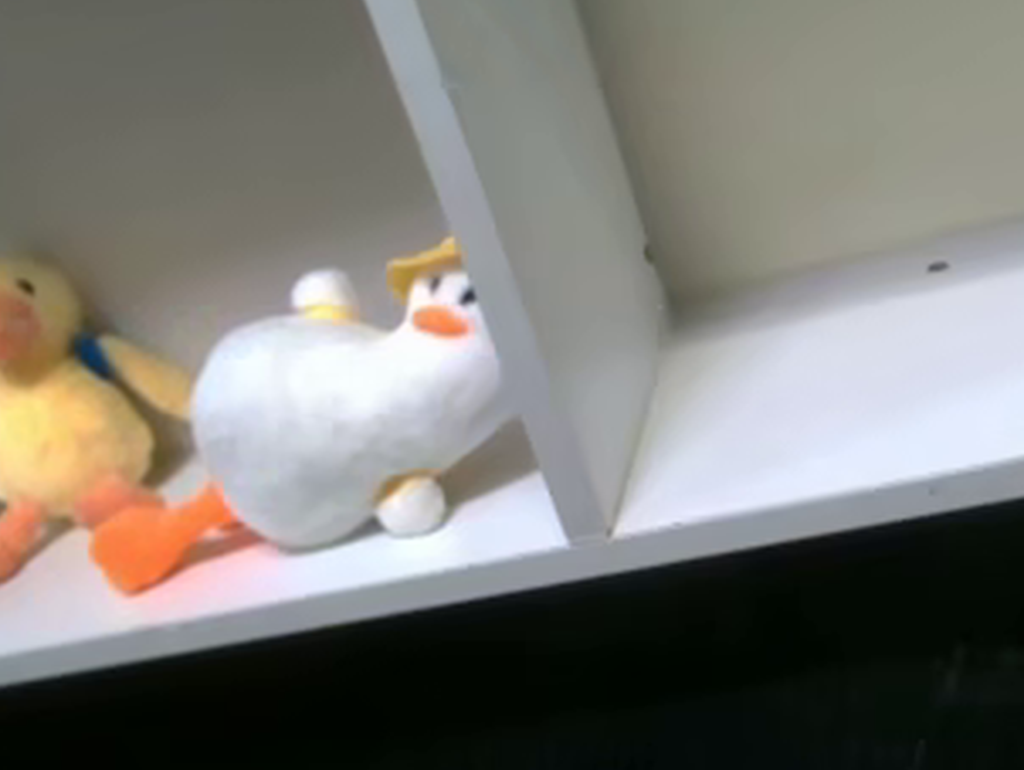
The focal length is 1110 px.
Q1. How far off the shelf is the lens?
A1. Around 152 millimeters

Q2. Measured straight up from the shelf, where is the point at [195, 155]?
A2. Around 119 millimeters

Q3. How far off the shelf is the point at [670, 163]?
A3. Around 58 millimeters

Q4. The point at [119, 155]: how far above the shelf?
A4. Around 127 millimeters

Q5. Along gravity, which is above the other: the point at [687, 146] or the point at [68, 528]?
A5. The point at [687, 146]

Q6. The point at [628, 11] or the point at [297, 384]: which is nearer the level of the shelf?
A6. The point at [297, 384]

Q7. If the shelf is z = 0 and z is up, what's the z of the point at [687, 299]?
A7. Around 0 millimeters

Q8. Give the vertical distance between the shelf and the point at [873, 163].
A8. Around 36 millimeters

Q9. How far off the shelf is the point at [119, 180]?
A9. Around 118 millimeters

